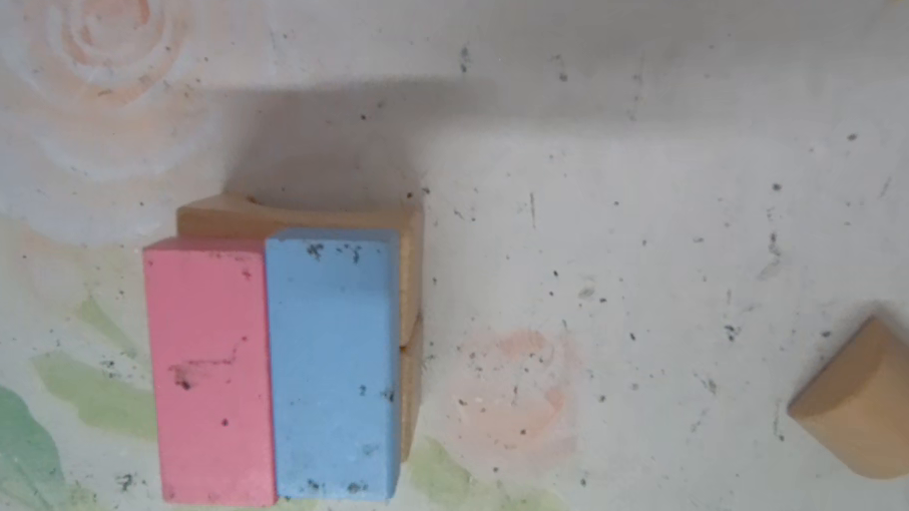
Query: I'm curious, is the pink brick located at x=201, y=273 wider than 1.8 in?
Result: no
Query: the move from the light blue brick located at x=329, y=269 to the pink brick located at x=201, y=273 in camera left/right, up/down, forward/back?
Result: left 1.2 in, down 0.0 in, forward 0.1 in
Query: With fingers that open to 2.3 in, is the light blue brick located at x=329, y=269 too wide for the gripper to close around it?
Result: no
